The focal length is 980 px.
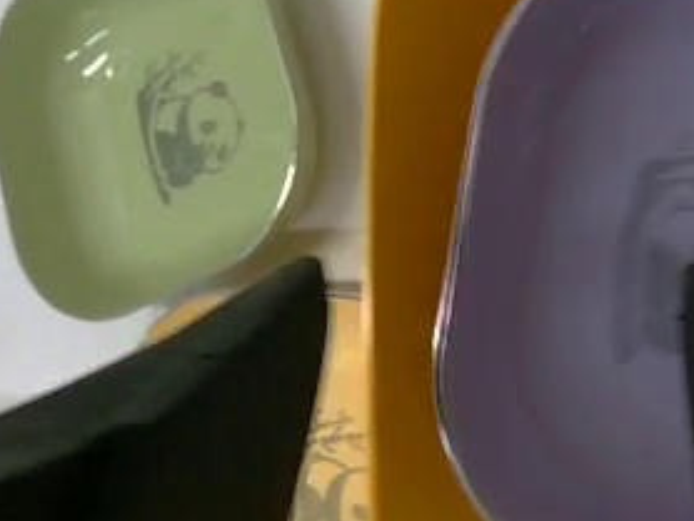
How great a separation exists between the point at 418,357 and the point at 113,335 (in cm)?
23.1

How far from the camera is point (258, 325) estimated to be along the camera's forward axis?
0.411 feet

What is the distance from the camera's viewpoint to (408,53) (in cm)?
22.1

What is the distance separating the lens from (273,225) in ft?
1.144

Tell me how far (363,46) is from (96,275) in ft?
0.466

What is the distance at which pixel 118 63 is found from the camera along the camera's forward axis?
42.2 centimetres

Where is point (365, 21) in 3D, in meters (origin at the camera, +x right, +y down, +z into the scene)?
(0.007, -0.088, 0.359)

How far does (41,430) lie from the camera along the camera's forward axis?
90 millimetres

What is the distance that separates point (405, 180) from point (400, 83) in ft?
0.073

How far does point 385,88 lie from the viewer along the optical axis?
21.9 centimetres

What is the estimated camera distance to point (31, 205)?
1.375 ft

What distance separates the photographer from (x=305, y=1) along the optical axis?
373mm

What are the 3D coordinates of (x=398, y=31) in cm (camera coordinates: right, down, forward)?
(1.1, -5.1, 21.9)

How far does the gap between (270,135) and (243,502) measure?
26.7 centimetres

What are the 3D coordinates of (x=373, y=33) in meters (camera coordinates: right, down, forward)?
(0.006, -0.050, 0.215)

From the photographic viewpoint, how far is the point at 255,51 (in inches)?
14.97
